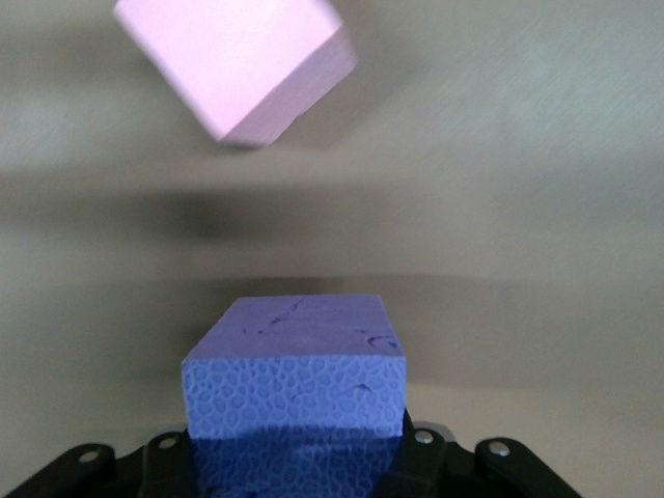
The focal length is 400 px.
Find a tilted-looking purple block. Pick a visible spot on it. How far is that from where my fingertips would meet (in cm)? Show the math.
Where the fingertips would meet: at (308, 396), depth ≈ 16.4 cm
Tilted-looking purple block: at (294, 381), depth ≈ 10.5 cm
Ahead = object depth - fingertip depth = 10.5 - 16.4 = -5.9 cm
Right of the fingertips ≈ 0.0 cm
Down from the fingertips ≈ -2.5 cm
Distance = √(ahead² + right² + down²) = √((-5.9)² + 0.0² + (-2.5)²) = 6.4 cm
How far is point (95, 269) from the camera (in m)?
0.243
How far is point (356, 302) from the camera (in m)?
0.156
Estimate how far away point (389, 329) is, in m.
0.125
